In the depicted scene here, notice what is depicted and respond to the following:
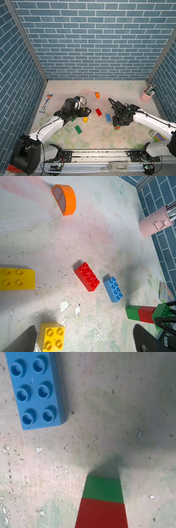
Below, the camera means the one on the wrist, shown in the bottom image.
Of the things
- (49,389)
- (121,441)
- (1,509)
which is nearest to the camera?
(49,389)

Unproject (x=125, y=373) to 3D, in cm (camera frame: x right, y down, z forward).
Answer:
(3.0, -4.9, 15.2)

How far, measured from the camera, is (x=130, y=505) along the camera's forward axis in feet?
0.561

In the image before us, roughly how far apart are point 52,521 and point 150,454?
116 millimetres

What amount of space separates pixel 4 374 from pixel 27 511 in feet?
0.400

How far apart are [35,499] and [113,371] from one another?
13.2cm

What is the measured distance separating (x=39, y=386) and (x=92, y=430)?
5.4 cm

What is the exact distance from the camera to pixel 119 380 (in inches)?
6.04

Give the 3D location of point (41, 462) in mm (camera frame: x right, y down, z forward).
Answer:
(-43, 21, 172)

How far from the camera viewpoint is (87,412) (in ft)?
0.526

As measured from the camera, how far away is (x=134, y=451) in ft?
0.531

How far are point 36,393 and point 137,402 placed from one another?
0.081 m

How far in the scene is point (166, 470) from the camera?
162mm

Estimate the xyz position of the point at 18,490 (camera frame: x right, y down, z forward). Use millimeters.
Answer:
(-69, 47, 179)

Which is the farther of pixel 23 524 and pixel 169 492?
pixel 23 524

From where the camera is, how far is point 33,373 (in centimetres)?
14.1

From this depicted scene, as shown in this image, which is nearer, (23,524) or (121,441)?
(121,441)

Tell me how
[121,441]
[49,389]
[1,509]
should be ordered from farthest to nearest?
[1,509]
[121,441]
[49,389]

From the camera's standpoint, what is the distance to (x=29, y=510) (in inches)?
7.16

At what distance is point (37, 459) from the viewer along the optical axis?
172mm

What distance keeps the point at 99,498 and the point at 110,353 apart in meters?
0.106

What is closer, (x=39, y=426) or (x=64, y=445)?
(x=39, y=426)

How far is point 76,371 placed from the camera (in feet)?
0.512
